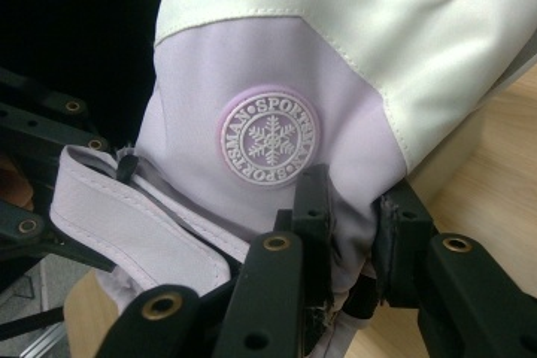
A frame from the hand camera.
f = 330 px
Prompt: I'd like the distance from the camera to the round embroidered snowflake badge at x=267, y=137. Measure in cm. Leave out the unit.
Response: 8.3

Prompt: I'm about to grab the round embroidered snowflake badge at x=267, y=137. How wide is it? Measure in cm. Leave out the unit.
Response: 2.6

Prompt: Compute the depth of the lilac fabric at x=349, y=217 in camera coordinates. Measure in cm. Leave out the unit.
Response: 8.6

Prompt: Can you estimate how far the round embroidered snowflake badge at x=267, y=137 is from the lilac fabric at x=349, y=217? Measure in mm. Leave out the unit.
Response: 30

